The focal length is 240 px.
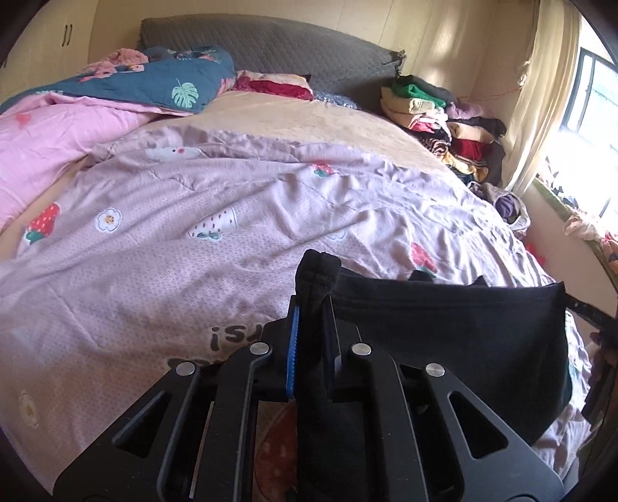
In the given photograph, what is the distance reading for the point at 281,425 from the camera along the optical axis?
0.444 ft

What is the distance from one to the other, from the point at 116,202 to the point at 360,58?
1906 millimetres

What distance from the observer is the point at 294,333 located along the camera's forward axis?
0.09 m

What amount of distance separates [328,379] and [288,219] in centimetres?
25.0

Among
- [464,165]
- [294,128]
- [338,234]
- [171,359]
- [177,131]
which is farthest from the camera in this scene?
[464,165]

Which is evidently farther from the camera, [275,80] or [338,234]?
[275,80]

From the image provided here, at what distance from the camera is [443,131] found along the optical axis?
50.50 inches

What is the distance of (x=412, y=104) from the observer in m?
1.24

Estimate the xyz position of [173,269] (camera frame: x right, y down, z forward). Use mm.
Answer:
(-129, 22, 201)

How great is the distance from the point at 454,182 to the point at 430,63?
1808 mm

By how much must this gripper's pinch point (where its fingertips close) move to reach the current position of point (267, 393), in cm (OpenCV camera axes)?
(-1.2, 1.1, -6.8)

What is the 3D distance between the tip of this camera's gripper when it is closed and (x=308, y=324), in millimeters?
22

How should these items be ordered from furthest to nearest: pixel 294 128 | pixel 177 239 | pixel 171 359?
1. pixel 294 128
2. pixel 177 239
3. pixel 171 359

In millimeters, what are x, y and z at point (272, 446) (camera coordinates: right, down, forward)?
(-25, 140, 122)

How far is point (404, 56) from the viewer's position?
54.20 inches

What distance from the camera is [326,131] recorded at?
2.495 ft

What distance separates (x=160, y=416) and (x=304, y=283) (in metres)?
0.09

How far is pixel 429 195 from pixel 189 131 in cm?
57.1

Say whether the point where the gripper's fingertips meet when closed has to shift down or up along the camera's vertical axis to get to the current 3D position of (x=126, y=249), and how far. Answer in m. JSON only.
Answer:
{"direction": "up", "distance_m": 0.031}

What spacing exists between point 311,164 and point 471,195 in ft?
1.70

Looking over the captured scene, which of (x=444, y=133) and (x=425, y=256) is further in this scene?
(x=444, y=133)

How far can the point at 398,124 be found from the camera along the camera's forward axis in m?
1.43

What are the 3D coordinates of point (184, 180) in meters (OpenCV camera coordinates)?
(-0.185, -0.099, 0.311)

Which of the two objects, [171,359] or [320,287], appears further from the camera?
[171,359]

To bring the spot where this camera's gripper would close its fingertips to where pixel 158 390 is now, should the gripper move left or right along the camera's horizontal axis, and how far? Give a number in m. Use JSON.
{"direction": "left", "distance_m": 0.046}

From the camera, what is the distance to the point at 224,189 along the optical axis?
319mm

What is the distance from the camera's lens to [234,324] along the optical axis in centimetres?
18.3
